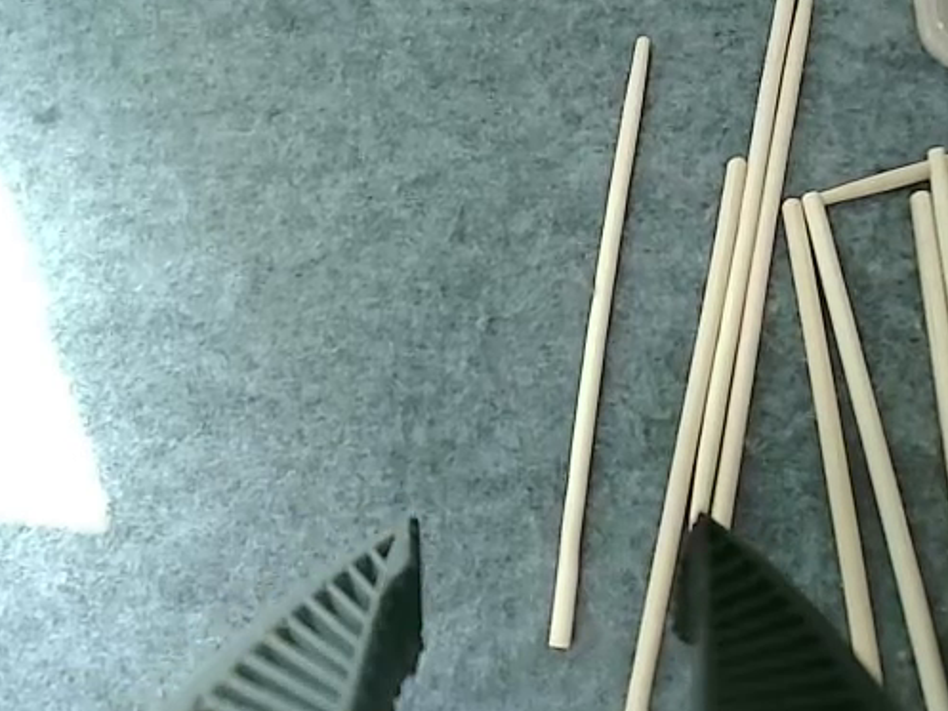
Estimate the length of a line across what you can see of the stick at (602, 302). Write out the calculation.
Actual size ~ 19.1 cm
Endpoints: (558, 646), (637, 41)
Apparent size = sqrt((637 - 558)**2 + (646 - 41)**2) = 610 px
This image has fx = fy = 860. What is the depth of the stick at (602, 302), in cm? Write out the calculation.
Distance from the camera = focal length * actual size / apparent size = 860 * 19.1 / 610 = 26.9 cm
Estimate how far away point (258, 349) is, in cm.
27.6
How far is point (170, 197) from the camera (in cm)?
29.7
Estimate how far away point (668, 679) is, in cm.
22.9
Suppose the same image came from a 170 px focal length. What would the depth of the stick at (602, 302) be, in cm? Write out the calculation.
Distance from the camera = focal length * actual size / apparent size = 170 * 19.1 / 610 = 5.3 cm
